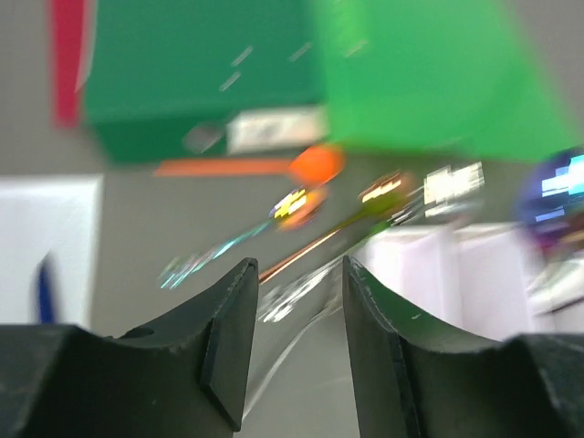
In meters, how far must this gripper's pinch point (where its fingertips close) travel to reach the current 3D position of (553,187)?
0.18

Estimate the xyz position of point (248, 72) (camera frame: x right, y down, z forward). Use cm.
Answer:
(-4.2, -12.8, 31.0)

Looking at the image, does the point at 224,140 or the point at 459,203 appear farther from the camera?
the point at 459,203

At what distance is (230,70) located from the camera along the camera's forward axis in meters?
0.31

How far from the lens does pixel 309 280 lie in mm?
334

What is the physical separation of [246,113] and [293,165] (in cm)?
7.9

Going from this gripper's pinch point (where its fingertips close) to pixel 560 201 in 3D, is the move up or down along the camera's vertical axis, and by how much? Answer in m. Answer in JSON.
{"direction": "up", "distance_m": 0.031}

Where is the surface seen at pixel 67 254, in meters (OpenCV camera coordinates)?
(-0.200, 0.030, 0.307)

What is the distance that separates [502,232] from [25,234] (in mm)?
389

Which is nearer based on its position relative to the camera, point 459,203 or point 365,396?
point 365,396

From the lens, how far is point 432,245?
0.28 meters

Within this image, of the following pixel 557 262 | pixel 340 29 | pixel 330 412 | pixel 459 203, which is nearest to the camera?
pixel 557 262

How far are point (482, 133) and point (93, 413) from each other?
33.8 cm

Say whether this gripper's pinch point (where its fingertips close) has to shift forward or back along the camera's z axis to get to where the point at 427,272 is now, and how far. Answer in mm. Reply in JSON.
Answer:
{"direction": "forward", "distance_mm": 136}

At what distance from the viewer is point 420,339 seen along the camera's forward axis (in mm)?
67

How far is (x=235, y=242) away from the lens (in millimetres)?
333

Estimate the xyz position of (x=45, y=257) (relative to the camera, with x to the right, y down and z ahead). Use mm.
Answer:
(-217, 33, 303)

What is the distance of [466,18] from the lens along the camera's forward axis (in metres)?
0.39

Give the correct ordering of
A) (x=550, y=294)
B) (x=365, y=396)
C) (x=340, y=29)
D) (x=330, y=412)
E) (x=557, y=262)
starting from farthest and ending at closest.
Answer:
(x=340, y=29), (x=330, y=412), (x=550, y=294), (x=557, y=262), (x=365, y=396)

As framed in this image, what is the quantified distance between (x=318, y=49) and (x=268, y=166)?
117 millimetres

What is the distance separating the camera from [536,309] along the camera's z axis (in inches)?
9.57

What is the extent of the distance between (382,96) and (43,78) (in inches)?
12.98

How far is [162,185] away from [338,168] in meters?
0.17

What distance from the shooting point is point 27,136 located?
13.05 inches

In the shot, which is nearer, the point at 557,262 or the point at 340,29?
the point at 557,262

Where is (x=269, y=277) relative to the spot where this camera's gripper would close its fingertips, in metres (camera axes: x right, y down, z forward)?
(-0.026, 0.034, 0.180)

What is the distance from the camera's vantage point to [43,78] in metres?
0.35
